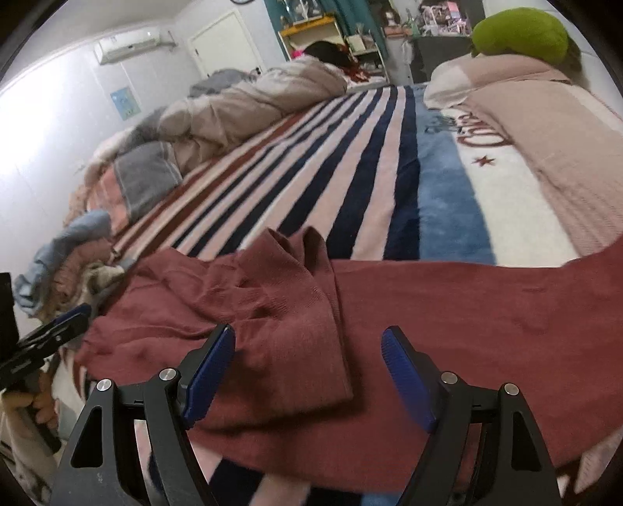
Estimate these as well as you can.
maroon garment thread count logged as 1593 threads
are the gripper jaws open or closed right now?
open
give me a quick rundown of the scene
A gripper with blue-padded fingers is over a bed with a striped cover, and a maroon garment is spread out in front of it. A bunched-up duvet lies along the left side, with pillows and a green cushion at the upper right. Behind the bed there's a shelf, teal curtains and a wall AC unit, and part of another gripper and a hand show at the left edge.
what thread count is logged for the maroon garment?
1593 threads
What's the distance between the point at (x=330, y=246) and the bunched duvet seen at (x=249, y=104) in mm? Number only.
764
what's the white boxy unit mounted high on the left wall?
It's a wall-mounted air conditioner.
